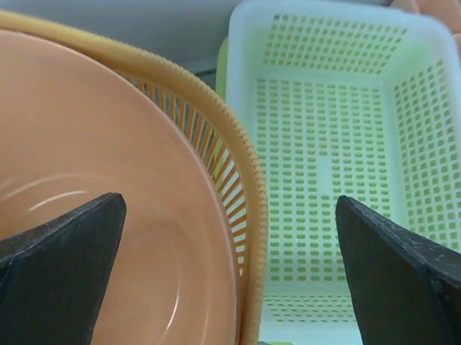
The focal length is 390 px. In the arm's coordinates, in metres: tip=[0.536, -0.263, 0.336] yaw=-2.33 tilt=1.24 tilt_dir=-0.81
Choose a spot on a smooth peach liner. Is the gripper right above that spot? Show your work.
Smooth peach liner: pixel (1, 145)
Going straight down, the gripper lands at: (222, 212)
Error right in the image: about -0.113 m
Error up in the image: about 0.038 m
Image right, in the arm's axes = (cos(yaw), sin(yaw)) = (cos(-2.33), sin(-2.33)) = (-0.688, -0.725)
Image up, in the arm's axes = (-sin(yaw), cos(yaw)) = (0.725, -0.688)
Move = error right * image right + error up * image up = -0.113 * (-0.688, -0.725) + 0.038 * (0.725, -0.688) = (0.105, 0.056) m
Target = tip + move = (0.536, -0.263) + (0.105, 0.056) = (0.641, -0.207) m
Distance to move = sqrt(0.105^2 + 0.056^2) = 0.119 m
Lined up (within 0.02 m)? 0.119 >= 0.02, so no
